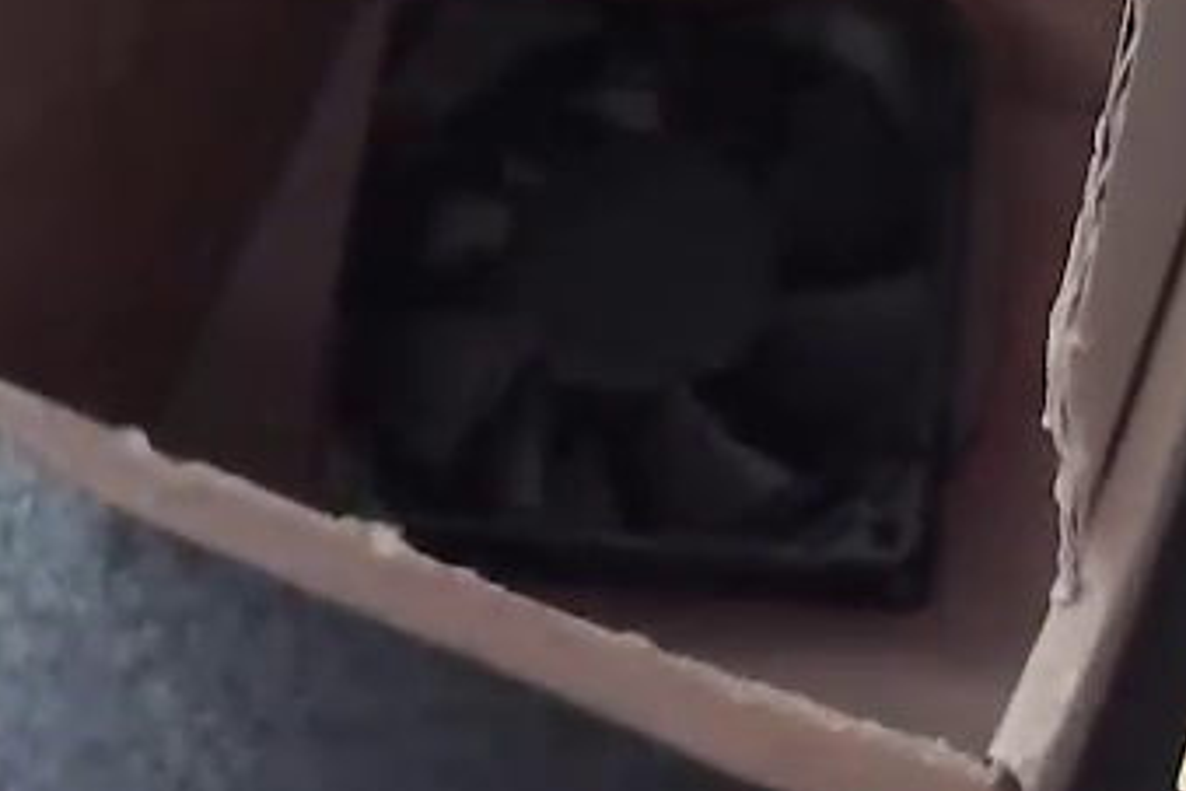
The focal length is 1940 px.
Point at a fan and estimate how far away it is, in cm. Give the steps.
Location: (655, 239)
Opposite edges: (349, 259), (956, 299)
Size in pixels = √((956 − 349)² + (299 − 259)²) = 608 px
Real size ≈ 9.6 cm
Depth = focal length × real size ÷ size in pixels = 1940 × 9.6 ÷ 608 = 30.6 cm
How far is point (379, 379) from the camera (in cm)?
30.2
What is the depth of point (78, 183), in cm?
29.9
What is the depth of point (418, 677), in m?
0.306
